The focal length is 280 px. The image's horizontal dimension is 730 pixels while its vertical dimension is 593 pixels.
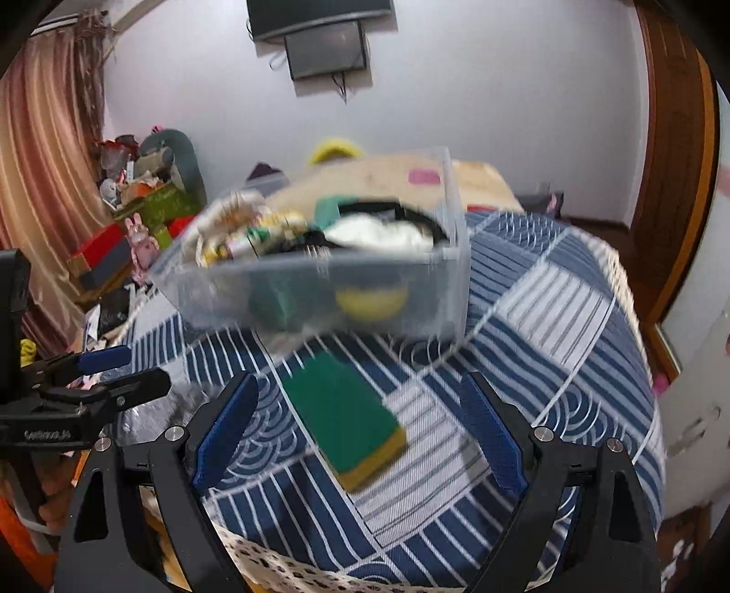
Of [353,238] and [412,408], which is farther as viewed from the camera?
[353,238]

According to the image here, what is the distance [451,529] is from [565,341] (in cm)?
13.4

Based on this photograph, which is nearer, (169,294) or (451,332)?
(451,332)

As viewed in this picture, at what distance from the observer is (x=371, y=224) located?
0.647ft

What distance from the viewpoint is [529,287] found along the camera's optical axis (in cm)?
18.5

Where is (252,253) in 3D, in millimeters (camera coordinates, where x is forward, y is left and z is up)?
(182, 71, 34)

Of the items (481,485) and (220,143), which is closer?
(481,485)

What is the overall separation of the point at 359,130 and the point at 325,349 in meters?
1.50

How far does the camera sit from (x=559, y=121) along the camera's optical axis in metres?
1.07

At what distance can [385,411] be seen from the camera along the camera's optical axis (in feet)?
0.42

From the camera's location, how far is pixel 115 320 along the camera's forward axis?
22.17 inches

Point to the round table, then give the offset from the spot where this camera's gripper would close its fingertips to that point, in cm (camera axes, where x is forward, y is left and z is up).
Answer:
(570, 319), offset (2.5, -14.7, 2.5)

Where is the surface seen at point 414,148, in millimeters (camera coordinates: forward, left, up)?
(1375, -321, 860)

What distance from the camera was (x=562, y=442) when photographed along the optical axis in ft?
0.20

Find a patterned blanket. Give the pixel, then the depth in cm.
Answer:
(524, 262), 20.3 cm

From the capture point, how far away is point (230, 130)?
1341 millimetres

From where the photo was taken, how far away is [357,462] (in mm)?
112

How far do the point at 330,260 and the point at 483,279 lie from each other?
12.7 cm

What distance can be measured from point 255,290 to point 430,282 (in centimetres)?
11.1
